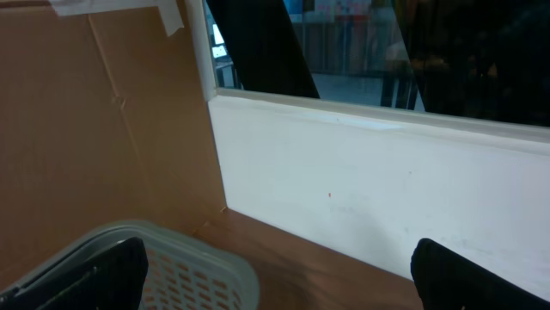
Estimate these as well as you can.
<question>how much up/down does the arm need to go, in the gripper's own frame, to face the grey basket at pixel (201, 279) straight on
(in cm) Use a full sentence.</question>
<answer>The up/down offset of the grey basket from the tool axis, in the gripper's frame, is 26.0 centimeters down.</answer>
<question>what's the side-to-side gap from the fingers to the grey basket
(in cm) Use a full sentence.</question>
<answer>Seen from the wrist camera, the grey basket is offset from the fingertips by 10.7 centimeters left.</answer>
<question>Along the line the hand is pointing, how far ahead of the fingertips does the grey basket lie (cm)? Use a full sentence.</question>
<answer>Looking down the gripper's axis, the fingertips are behind the grey basket by 20.7 centimeters.</answer>
